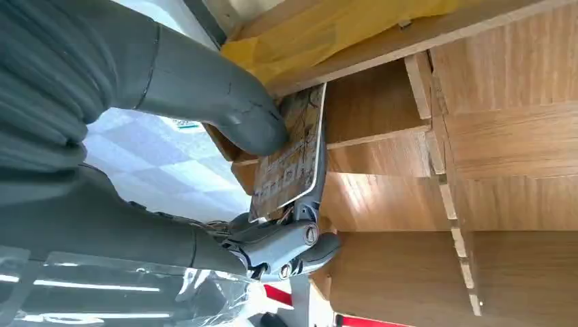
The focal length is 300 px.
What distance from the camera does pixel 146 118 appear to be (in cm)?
164.0

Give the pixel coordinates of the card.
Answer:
[289,160]

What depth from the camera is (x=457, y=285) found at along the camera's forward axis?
19.8 cm
